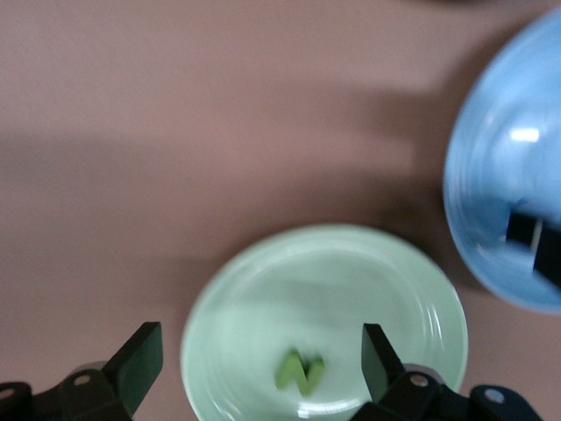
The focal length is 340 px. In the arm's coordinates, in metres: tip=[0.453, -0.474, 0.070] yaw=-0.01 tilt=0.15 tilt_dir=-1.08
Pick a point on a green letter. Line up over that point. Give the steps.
Green letter: pixel (300, 373)
Where the gripper would land: (260, 281)
Error right in the image ≈ 0.027 m
Error up in the image ≈ -0.072 m
Image right, in the arm's axes = (cos(yaw), sin(yaw)) = (cos(-0.01), sin(-0.01)) = (1.000, -0.010)
Image up, in the arm's axes = (-sin(yaw), cos(yaw)) = (0.010, 1.000)
Move = error right * image right + error up * image up = 0.027 * (1.000, -0.010) + (-0.072) * (0.010, 1.000) = (0.026, -0.072) m
New position = tip + move = (0.453, -0.474) + (0.026, -0.072) = (0.479, -0.546) m
Length of the move = sqrt(0.026^2 + (-0.072)^2) = 0.077 m
Lined up before moving (within 0.02 m)? 0.077 >= 0.02, so no
